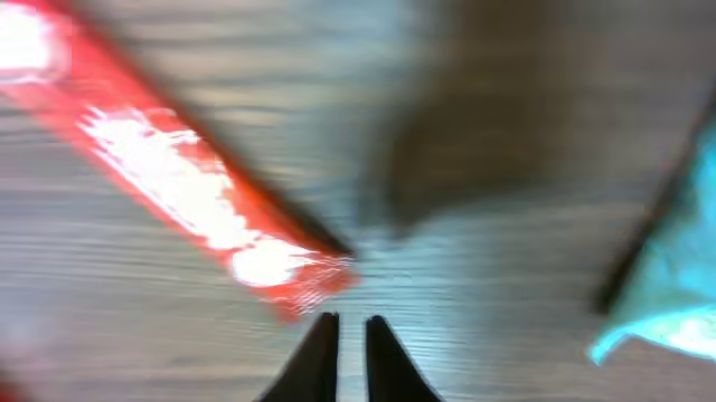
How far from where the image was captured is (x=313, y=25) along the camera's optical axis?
0.08m

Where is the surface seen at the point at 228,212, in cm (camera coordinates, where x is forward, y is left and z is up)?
(10.8, 3.7, -0.4)

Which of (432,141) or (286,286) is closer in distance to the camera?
(432,141)

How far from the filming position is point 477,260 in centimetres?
10.4

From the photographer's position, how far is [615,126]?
0.257 feet

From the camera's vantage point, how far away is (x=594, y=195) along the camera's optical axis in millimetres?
87

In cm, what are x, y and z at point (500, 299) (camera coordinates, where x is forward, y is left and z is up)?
(11.0, -4.4, -3.0)

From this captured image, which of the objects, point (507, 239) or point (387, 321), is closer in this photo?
point (507, 239)

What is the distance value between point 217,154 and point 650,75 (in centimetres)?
10.2

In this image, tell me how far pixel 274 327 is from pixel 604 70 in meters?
0.13

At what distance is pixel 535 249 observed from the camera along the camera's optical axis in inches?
3.87

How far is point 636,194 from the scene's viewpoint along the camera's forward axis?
0.09 meters

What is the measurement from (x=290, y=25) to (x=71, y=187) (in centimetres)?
9.3

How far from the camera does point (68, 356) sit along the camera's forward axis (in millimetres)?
179

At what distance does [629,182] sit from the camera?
8.4 cm

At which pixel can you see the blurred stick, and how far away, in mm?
(179,178), 105 mm

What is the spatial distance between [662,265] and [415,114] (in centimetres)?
6.6
